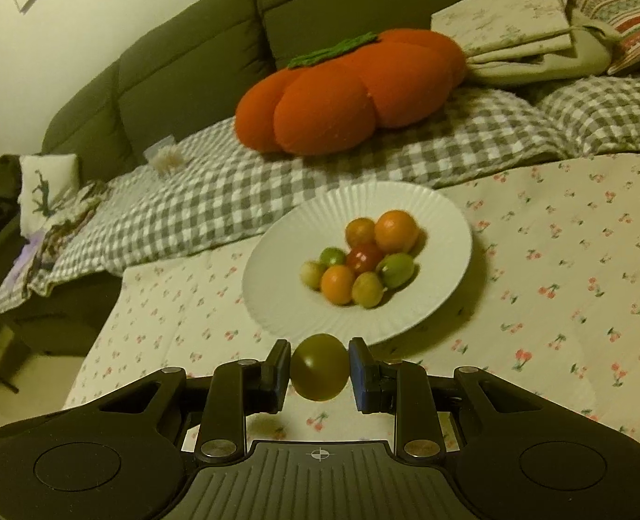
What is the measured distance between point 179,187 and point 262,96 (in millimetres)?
212

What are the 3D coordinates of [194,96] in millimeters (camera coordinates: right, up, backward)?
(-359, 469, -873)

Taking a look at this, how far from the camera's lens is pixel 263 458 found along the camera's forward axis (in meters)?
0.05

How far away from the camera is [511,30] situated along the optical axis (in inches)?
15.62

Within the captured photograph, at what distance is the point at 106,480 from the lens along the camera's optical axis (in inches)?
1.61

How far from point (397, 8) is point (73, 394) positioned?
0.98m

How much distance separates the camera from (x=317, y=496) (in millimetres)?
45

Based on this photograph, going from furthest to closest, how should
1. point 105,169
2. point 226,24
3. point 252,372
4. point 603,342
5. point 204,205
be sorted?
point 105,169 > point 226,24 > point 204,205 > point 603,342 > point 252,372

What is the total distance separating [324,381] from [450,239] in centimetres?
19.9

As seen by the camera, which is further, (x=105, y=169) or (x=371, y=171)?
(x=105, y=169)

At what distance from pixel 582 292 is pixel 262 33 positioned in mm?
940

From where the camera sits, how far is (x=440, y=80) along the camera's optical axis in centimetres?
35.3

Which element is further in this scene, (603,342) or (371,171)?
(371,171)

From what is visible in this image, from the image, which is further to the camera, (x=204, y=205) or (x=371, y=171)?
(x=204, y=205)

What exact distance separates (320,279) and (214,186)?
0.887 ft

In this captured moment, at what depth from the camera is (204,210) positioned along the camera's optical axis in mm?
475

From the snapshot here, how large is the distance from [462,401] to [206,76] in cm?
100.8

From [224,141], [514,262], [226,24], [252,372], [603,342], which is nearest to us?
[252,372]

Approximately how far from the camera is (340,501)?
44 millimetres

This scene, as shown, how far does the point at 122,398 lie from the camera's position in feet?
0.23

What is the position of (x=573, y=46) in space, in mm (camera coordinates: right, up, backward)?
(379, 322, -339)

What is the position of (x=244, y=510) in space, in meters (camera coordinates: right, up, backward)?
(-0.011, -0.038, -0.041)

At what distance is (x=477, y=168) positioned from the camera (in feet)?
1.14
